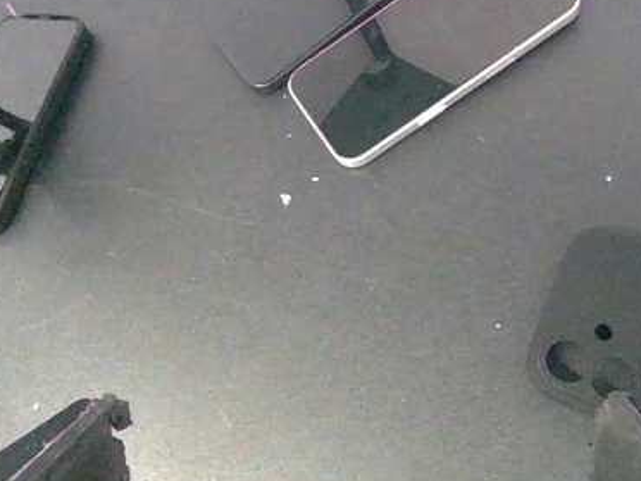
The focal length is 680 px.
Q: How far does the hand need to go straight ahead to be even with the phone near [383, 81] in cm? Roughly is fine.
A: ~27 centimeters
Q: quick check: the phone near [383, 81] left or right of the tool tip
A: right
